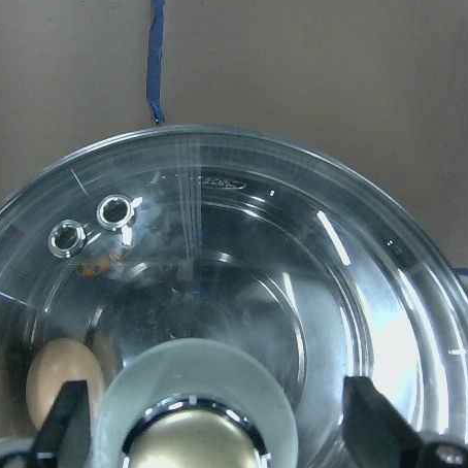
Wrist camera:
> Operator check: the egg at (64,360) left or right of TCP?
Left.
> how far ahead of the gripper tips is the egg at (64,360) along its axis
9.6 cm.
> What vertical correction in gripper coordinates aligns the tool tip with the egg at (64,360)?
Down 2.5 cm.
